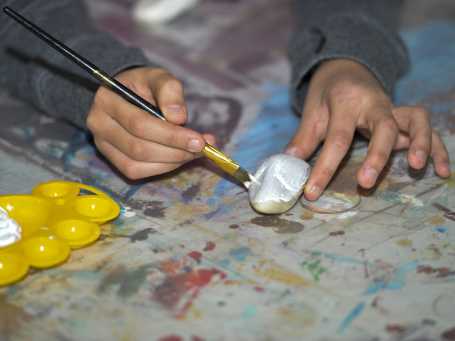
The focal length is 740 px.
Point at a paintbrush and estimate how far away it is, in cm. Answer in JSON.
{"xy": [128, 95], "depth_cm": 45.4}
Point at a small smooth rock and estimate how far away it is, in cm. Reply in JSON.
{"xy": [278, 183], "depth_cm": 45.5}
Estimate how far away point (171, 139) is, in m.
0.452
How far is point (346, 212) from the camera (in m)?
0.464
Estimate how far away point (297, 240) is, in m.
0.440
